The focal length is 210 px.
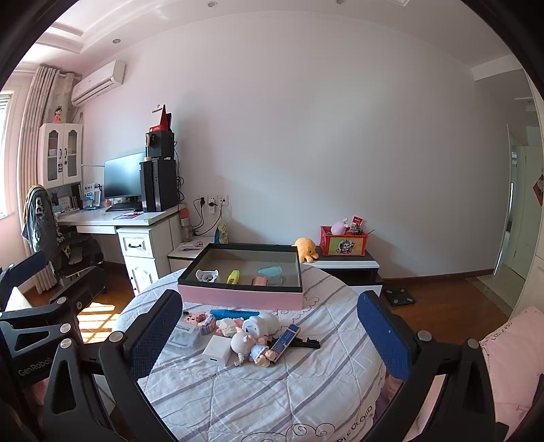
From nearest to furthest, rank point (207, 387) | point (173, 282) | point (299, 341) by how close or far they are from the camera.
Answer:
point (207, 387)
point (299, 341)
point (173, 282)

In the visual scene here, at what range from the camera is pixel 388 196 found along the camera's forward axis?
1493 millimetres

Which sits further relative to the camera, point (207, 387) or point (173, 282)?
point (173, 282)

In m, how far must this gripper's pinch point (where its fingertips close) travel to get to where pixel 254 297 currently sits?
0.31

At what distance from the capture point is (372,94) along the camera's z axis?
1.28 m

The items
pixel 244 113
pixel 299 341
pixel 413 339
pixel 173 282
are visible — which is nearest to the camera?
pixel 413 339

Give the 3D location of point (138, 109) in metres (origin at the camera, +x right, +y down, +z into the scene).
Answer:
(-1.193, -1.143, 1.414)

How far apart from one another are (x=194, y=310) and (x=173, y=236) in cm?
115.7

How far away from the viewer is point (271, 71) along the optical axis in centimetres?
129.2

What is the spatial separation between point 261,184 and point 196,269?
112.5cm

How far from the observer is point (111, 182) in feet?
4.75

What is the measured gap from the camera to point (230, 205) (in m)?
1.60

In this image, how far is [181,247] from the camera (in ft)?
4.50

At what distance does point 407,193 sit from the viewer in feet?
4.83

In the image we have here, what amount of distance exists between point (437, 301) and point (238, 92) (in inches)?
97.06

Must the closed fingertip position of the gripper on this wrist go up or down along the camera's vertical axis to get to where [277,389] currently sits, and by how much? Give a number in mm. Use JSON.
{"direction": "down", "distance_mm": 186}

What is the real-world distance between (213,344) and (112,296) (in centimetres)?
175.5

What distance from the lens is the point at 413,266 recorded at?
1.64 meters

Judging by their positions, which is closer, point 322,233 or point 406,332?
point 406,332

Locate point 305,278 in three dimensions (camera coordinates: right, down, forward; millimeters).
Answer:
(100, 124, 549)

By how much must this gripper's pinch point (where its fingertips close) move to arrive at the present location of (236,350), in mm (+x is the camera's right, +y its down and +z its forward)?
(-52, 149, 164)

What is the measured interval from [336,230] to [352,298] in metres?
1.05

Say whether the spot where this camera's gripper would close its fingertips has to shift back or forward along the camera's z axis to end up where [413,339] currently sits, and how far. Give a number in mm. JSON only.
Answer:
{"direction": "back", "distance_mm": 69}

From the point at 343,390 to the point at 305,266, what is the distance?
1.367 feet

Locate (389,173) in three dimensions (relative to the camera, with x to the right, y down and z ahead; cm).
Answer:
(97.9, -48.3, 144.4)

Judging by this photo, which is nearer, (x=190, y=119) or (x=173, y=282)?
(x=173, y=282)

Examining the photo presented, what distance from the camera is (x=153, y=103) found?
1396mm
